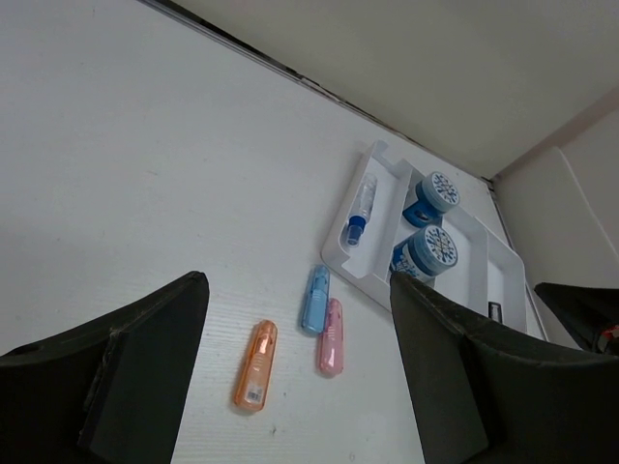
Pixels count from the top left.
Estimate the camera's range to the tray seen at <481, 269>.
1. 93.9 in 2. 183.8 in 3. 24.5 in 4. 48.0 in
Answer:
3
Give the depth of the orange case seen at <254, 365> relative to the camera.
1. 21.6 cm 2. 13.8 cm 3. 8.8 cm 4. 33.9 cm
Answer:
4
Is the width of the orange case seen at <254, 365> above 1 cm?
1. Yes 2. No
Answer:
1
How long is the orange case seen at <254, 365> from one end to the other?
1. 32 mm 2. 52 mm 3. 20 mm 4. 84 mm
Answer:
4
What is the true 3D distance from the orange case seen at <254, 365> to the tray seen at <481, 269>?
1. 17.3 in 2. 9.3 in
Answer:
1
